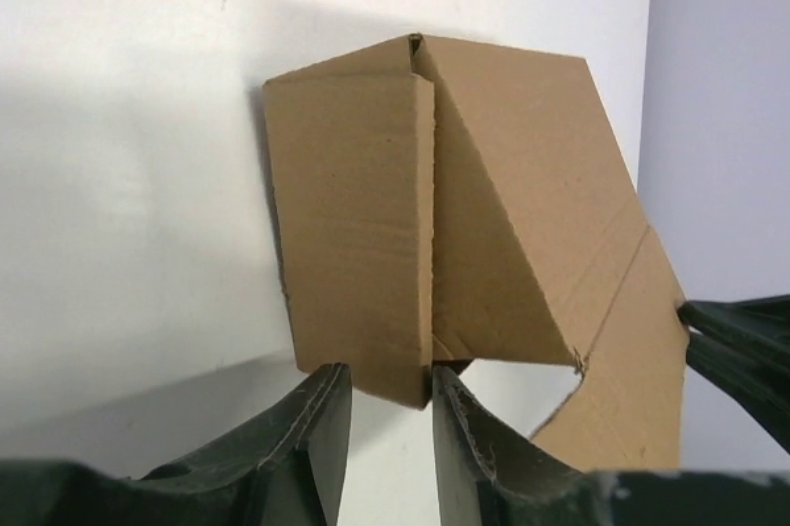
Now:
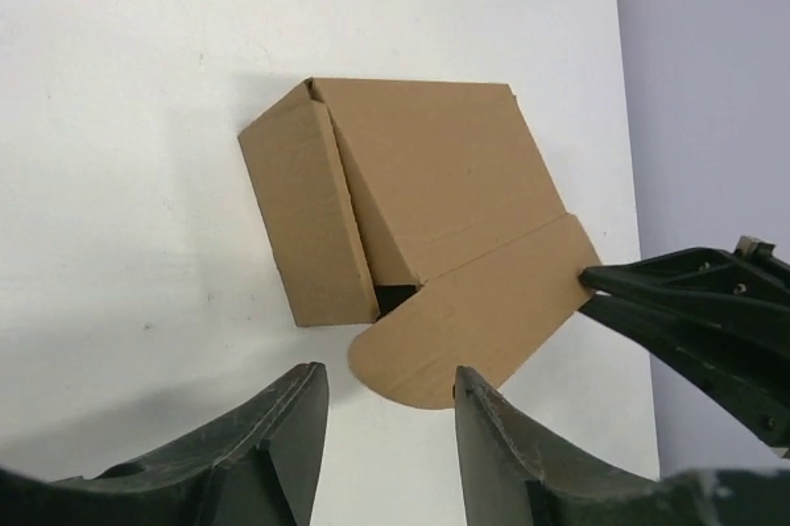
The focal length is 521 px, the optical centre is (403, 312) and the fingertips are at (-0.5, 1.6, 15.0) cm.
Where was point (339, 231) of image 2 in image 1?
[405, 281]
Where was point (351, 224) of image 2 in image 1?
[425, 275]
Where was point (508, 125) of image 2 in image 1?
[593, 114]
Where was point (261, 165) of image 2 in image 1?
[292, 143]
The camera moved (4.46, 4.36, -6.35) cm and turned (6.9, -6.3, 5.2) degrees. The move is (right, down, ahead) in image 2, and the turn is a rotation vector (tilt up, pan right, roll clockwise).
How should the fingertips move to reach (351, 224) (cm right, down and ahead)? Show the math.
Match in image 1: (425, 275)
Lens distortion: small
With the camera's turn undone = (425, 275) rotated by (-6.9, 6.3, -5.2) degrees = (482, 333)
Disparity in x = 482 − 351 = 131 px
Pixels from centre = 482 − 403 = 79 px
Depth = (focal length × move right − pixels from centre × move ahead) / disparity = (521 × 4.46 − 79 × (-6.35)) / 131 = (2323.66 − (-501.65)) / 131 = 2825.31 / 131 = 21.6 cm
Right of the camera = (x − centre x) × depth / focal length = (351 − 403) × 21.6 / 521 = -2.2 cm
Down from the camera = (y − centre y) × depth / focal length = (224 − 312) × 21.6 / 521 = -3.6 cm
From the fingertips = (right, down, depth) − fingertips = (-2.2, -3.6, 21.6) − (-0.5, 1.6, 15.0) = (-1.7, -5.2, 6.6) cm
Is that point where the fingertips would close? no
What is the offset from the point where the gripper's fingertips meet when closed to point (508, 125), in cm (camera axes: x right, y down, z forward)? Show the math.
Match in image 1: (593, 114)
Lens distortion: small
With the camera's turn undone = (593, 114) rotated by (-6.9, 6.3, -5.2) degrees = (635, 157)
Disparity in x = 635 − 508 = 127 px
Pixels from centre = 635 − 403 = 232 px
Depth = (focal length × move right − pixels from centre × move ahead) / disparity = (521 × 4.46 − 232 × (-6.35)) / 127 = (2323.66 − (-1473.2)) / 127 = 3796.86 / 127 = 29.9 cm
Right of the camera = (x − centre x) × depth / focal length = (508 − 403) × 29.9 / 521 = 6.0 cm
Down from the camera = (y − centre y) × depth / focal length = (125 − 312) × 29.9 / 521 = -10.7 cm
From the fingertips = (right, down, depth) − fingertips = (6.0, -10.7, 29.9) − (-0.5, 1.6, 15.0) = (6.5, -12.3, 14.9) cm
Is that point where the fingertips would close? no
